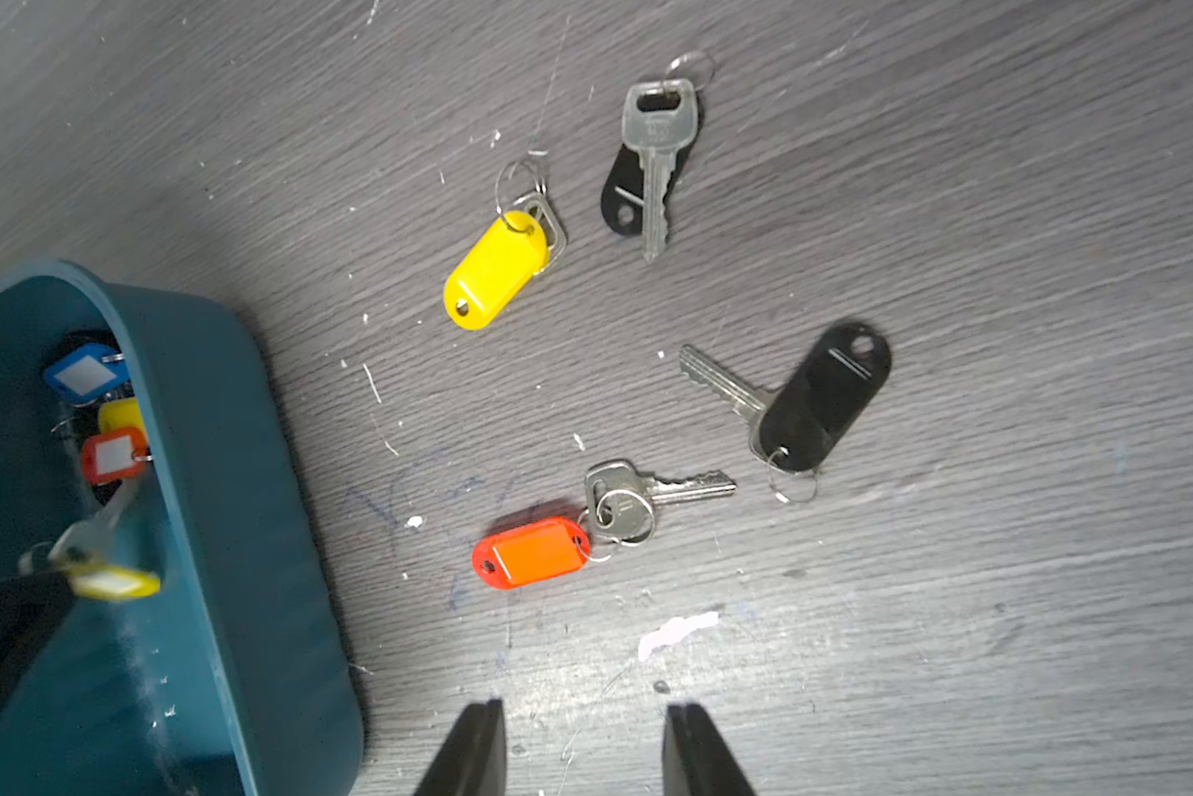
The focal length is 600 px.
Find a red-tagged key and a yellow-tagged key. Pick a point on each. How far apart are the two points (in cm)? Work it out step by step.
Red-tagged key: pixel (545, 549), depth ≈ 22.6 cm
Yellow-tagged key: pixel (521, 242), depth ≈ 21.6 cm
Gap across the image ≈ 10.5 cm
Depth gap = 22.6 − 21.6 = 1.0 cm
Total distance = √(gap across the image² + depth gap²) = √(10.5² + 1.0²) = 10.5 cm
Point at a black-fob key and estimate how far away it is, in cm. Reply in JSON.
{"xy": [796, 418], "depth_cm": 19.3}
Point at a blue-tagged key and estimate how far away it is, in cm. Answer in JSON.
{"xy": [91, 370], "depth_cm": 28.2}
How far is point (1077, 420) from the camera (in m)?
0.170
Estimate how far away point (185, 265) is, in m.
0.291
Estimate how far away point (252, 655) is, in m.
0.210
